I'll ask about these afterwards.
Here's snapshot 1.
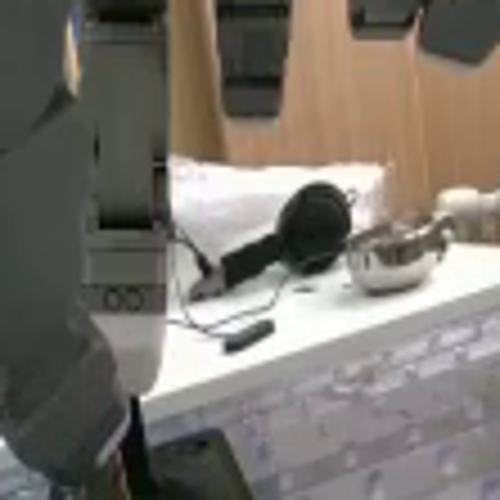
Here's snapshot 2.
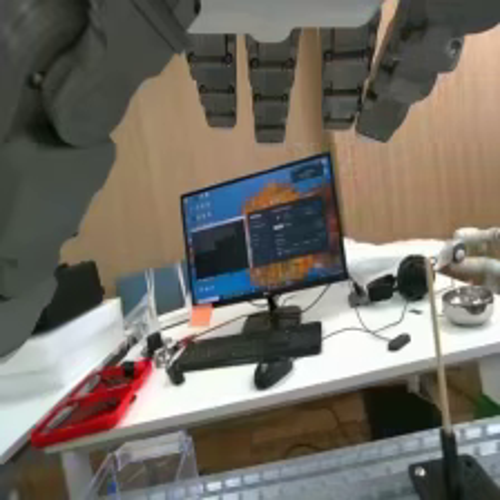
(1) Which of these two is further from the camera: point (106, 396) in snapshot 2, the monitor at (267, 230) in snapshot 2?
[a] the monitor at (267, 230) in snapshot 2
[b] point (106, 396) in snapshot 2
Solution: a
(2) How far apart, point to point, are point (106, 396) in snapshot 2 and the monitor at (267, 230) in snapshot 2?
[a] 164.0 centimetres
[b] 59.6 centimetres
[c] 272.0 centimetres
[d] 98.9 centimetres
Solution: b
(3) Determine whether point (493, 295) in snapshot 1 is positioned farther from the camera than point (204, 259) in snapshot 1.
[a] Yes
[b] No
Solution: b
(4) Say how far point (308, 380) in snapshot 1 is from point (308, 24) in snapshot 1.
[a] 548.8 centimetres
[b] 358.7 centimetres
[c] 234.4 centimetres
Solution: c
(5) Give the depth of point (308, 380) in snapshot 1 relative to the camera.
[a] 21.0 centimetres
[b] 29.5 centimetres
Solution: b
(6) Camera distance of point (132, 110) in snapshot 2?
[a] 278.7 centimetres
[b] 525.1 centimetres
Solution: a
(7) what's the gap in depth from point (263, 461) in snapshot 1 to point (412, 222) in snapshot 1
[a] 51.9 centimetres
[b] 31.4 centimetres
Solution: a
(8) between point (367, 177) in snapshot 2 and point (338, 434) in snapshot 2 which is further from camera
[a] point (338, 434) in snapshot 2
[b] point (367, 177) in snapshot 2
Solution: b
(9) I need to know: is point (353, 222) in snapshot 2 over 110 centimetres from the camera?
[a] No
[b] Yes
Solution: b
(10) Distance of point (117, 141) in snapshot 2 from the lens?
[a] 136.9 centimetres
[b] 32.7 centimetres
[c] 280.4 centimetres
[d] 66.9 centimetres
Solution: c
